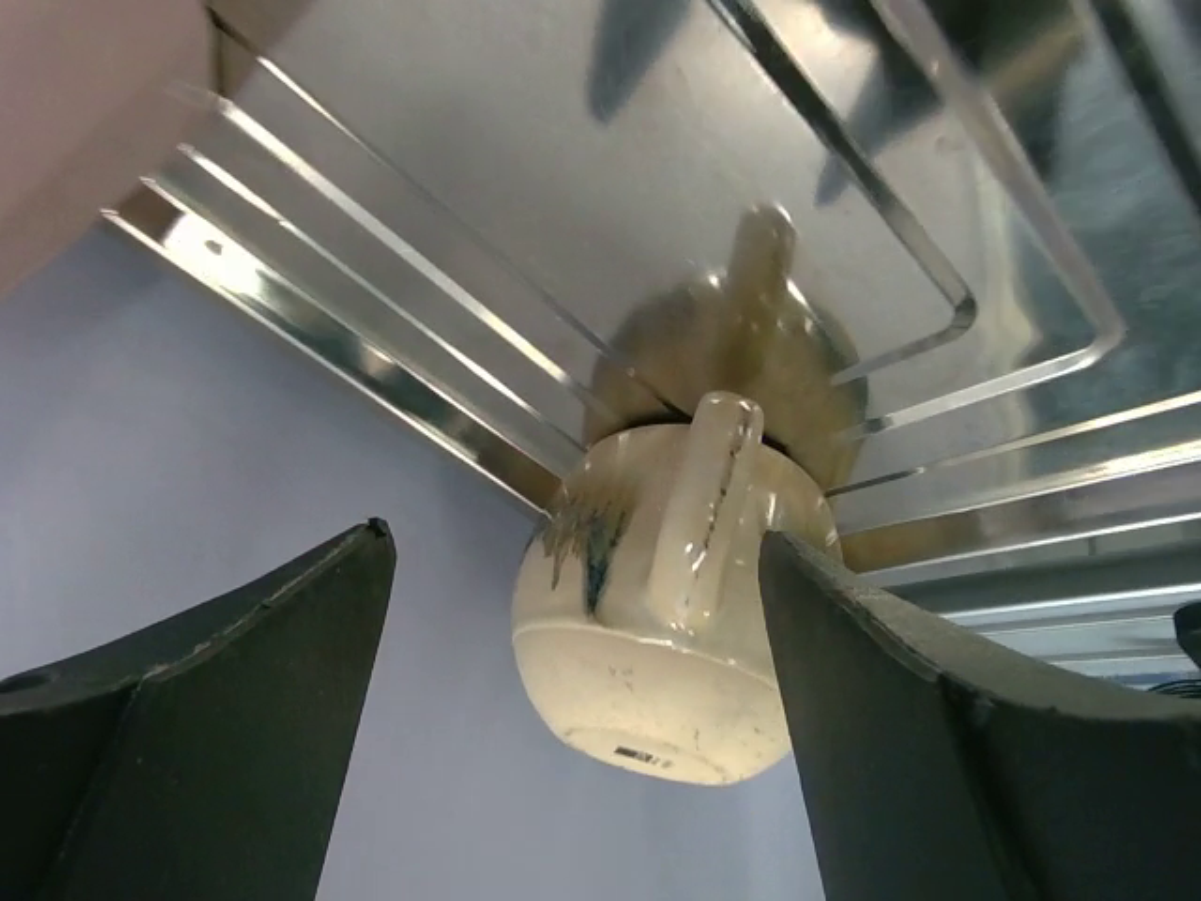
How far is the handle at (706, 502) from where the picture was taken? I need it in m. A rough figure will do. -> Approximately 0.18 m.
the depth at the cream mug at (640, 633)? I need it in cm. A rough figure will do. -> Close to 18 cm.
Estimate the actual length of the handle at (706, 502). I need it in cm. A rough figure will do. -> 6 cm.
